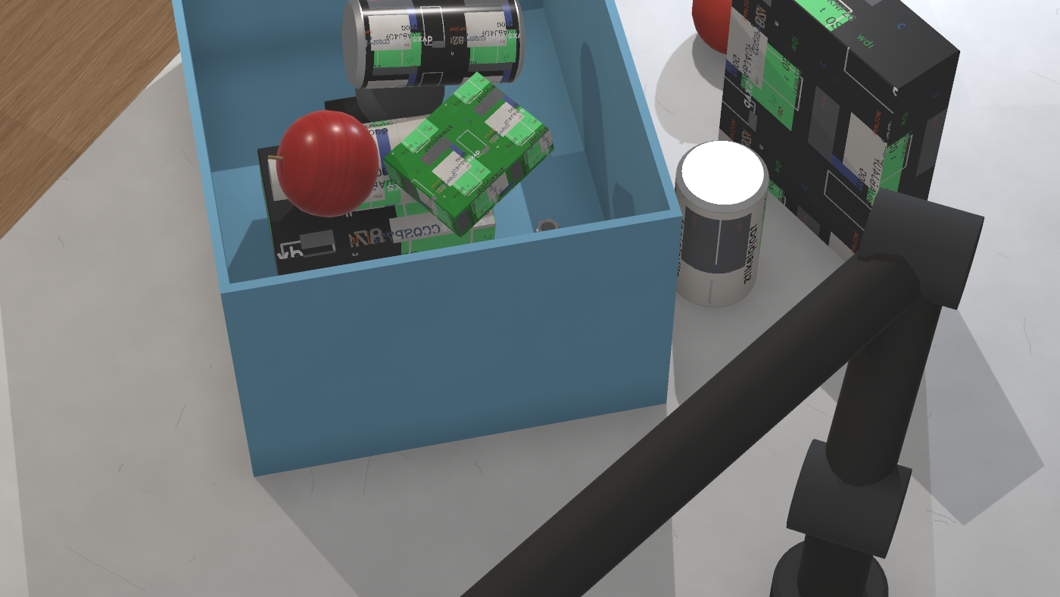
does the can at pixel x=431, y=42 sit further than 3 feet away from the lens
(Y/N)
Y

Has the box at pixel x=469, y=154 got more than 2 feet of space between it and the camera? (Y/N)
Y

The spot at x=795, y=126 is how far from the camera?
5.7 feet

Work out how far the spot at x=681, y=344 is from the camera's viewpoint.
5.7 feet

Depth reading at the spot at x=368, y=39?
5.4 feet

